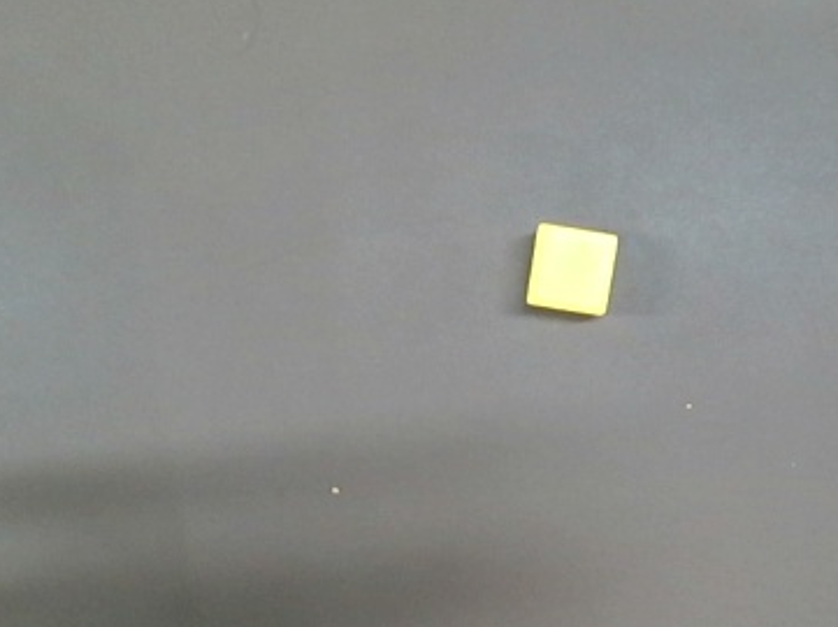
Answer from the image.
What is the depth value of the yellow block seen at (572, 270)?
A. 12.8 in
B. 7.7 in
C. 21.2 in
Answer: C.
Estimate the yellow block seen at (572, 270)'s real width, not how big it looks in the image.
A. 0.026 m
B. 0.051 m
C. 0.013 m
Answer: B.
